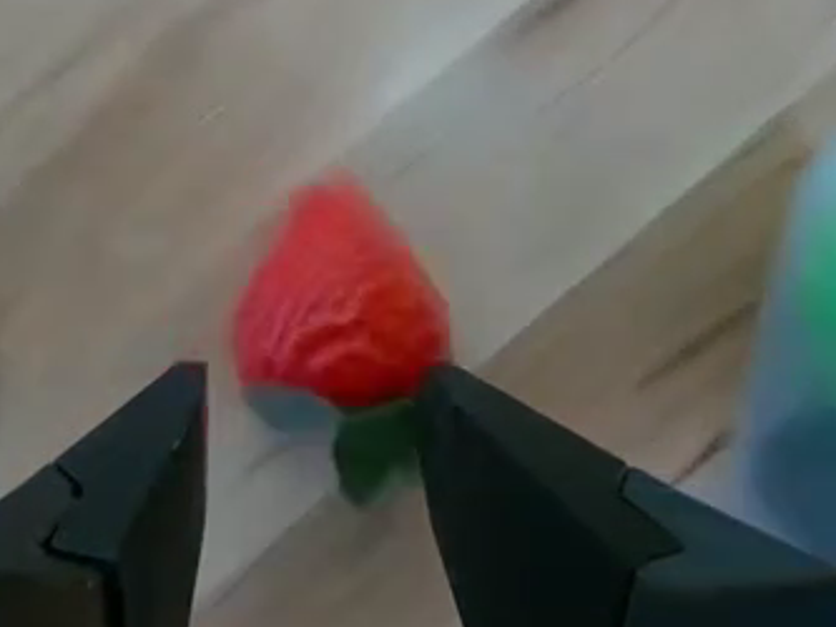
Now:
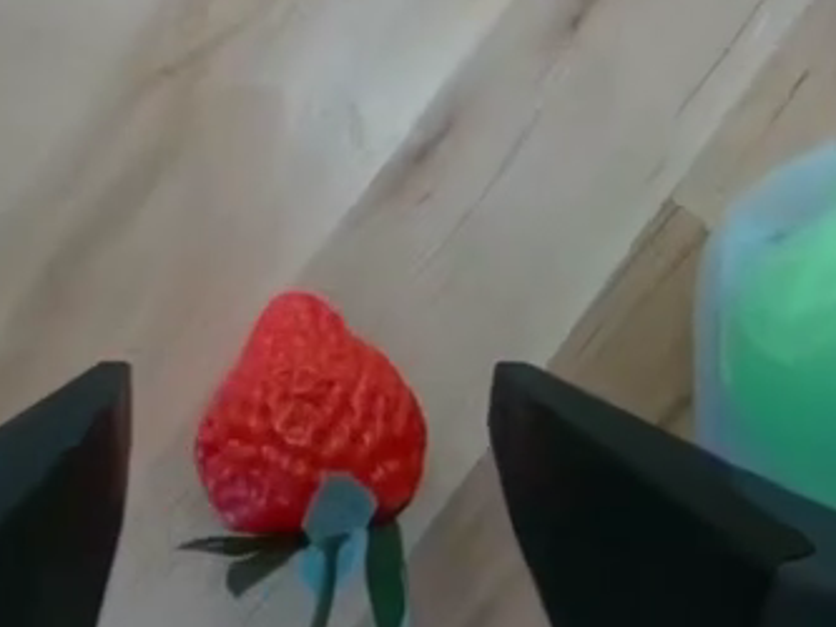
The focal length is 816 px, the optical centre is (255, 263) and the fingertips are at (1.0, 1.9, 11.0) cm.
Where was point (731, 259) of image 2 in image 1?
[825, 188]
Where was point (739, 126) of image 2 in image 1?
out of view
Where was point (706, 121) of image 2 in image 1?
out of view
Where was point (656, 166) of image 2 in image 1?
[782, 76]
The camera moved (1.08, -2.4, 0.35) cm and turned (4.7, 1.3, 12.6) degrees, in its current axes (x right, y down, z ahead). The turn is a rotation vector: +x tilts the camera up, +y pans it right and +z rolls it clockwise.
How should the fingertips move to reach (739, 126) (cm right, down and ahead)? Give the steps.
Same point in image 1: out of view, so can't triangulate
Depth ≈ 14.8 cm
Right of the camera = (x - centre x) · depth / focal length = (739 - 255) · 14.8 / 816 = 8.8 cm
Down from the camera = (y - centre y) · depth / focal length = (126 - 263) · 14.8 / 816 = -2.5 cm
Offset = (right, down, depth) - fingertips = (8.8, -2.5, 14.8) - (1.0, 1.9, 11.0) = (7.8, -4.4, 3.8) cm
Between the fingers? no
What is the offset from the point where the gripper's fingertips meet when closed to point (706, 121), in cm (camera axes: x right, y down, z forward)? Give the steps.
Same point in image 1: out of view, so can't triangulate
Depth ≈ 14.7 cm
Right of the camera = (x - centre x) · depth / focal length = (706 - 255) · 14.7 / 816 = 8.1 cm
Down from the camera = (y - centre y) · depth / focal length = (121 - 263) · 14.7 / 816 = -2.6 cm
Offset = (right, down, depth) - fingertips = (8.1, -2.6, 14.7) - (1.0, 1.9, 11.0) = (7.1, -4.5, 3.7) cm
Between the fingers? no
